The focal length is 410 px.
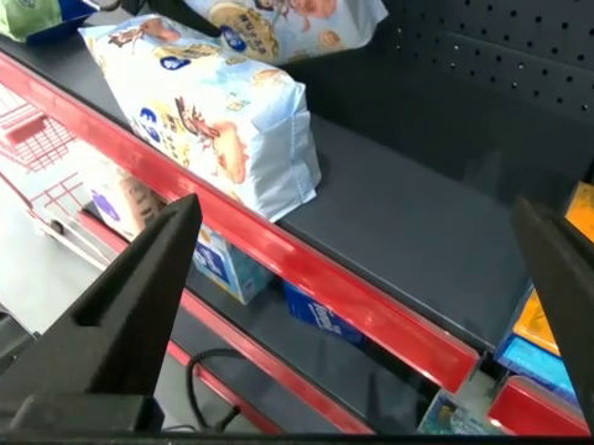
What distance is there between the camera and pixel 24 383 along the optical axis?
0.069 m

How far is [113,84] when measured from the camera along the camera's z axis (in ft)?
1.220

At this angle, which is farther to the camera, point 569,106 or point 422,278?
point 569,106

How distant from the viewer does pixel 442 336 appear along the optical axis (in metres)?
0.276

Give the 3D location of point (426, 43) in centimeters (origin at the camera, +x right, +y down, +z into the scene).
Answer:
(15.1, -20.9, 46.4)

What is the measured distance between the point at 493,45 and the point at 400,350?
33.1 centimetres

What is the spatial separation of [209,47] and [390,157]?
0.615ft

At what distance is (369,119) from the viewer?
0.427 metres

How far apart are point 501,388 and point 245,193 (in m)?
0.228

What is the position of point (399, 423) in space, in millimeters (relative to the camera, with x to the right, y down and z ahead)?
(155, 304, 605)

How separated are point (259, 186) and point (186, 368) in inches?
37.39

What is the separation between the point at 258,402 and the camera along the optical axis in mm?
1013

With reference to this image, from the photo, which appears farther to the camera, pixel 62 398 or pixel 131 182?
pixel 131 182

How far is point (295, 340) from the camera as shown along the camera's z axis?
0.703 m

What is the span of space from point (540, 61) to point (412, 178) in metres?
0.187

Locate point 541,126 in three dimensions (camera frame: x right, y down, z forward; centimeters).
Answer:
(25.0, -9.8, 40.0)

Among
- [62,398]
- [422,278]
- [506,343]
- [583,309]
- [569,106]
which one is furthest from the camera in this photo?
[569,106]

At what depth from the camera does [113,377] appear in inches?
2.94

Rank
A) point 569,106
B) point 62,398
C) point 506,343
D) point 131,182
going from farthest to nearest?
point 131,182, point 569,106, point 506,343, point 62,398

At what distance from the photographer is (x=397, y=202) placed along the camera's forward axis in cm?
35.4

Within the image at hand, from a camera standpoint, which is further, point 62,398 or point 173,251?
point 173,251

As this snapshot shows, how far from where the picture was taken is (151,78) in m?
0.326
